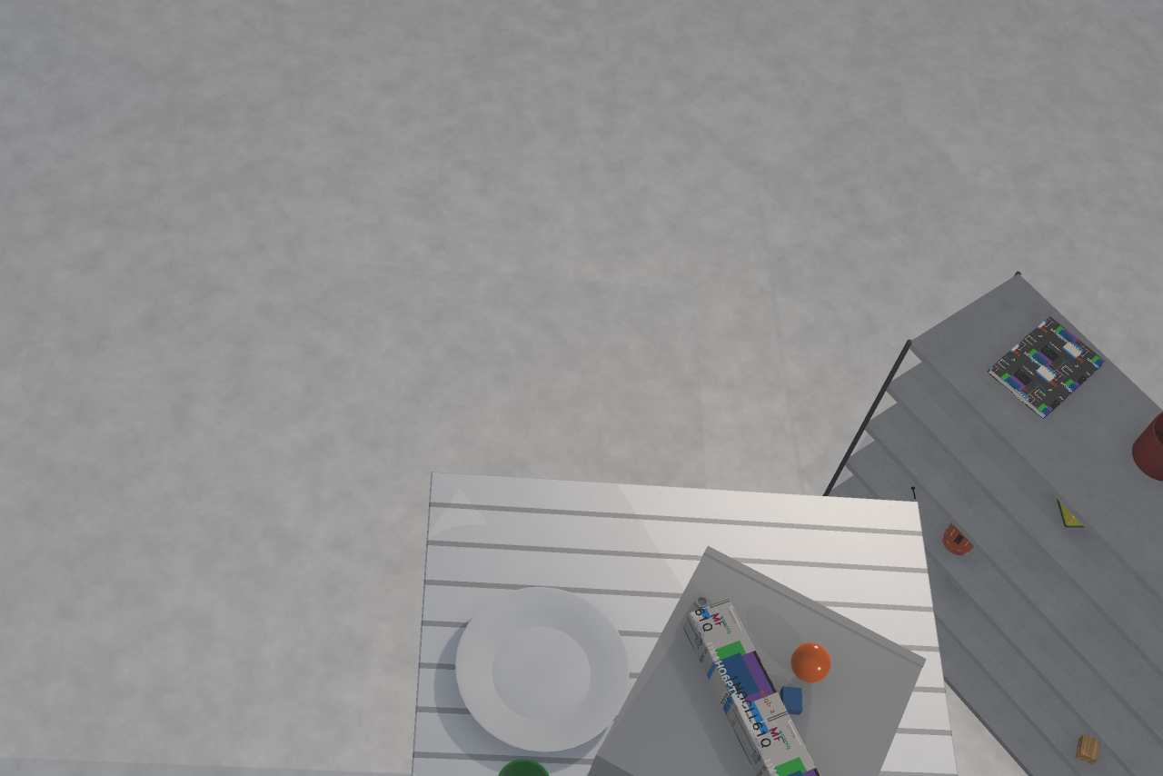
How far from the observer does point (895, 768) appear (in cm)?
187.7

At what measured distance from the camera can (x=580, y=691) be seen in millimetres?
1876

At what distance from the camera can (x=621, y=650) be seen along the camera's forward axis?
6.218ft

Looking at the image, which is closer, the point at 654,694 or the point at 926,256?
the point at 654,694

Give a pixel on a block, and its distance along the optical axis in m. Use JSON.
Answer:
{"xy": [792, 700], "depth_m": 1.417}

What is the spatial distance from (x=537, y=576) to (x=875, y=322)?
5.237ft

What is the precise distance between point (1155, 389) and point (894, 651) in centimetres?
211.3

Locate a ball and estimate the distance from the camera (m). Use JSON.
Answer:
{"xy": [810, 662], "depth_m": 1.413}

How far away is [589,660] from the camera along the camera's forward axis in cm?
190.1

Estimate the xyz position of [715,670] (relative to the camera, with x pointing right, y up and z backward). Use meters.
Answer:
(0.131, -0.275, -1.405)

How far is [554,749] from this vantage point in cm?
180.9

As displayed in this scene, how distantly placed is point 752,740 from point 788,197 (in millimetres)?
2302

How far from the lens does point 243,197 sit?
10.784 feet

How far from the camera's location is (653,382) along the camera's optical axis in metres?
3.149

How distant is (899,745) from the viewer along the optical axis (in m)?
1.895

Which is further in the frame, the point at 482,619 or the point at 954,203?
the point at 954,203

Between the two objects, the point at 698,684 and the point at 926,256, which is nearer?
the point at 698,684

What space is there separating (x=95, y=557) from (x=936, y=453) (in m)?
1.598

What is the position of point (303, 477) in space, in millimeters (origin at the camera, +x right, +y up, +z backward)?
(-563, -181, -2913)
